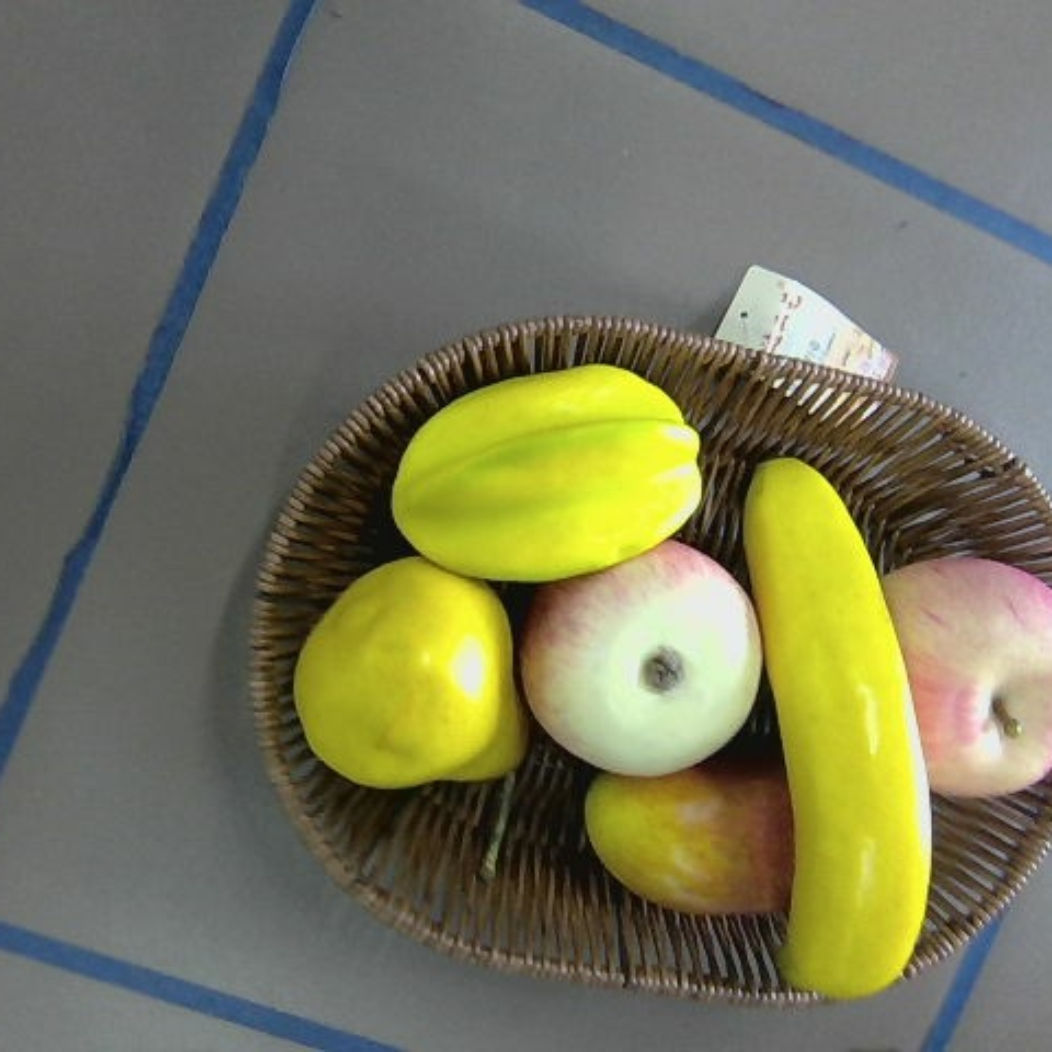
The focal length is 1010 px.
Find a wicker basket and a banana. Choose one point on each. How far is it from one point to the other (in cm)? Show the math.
Wicker basket: pixel (928, 483), depth ~ 38.3 cm
Banana: pixel (855, 768), depth ~ 30.5 cm
Difference in the image plane ~ 10.7 cm
Depth difference = 38.3 - 30.5 = 7.8 cm
Total distance = sqrt(difference in the image plane**2 + depth difference**2) = sqrt(10.7**2 + 7.8**2) = 13.2 cm
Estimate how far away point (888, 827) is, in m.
0.301
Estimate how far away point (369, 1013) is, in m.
0.394
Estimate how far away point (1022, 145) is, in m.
0.402
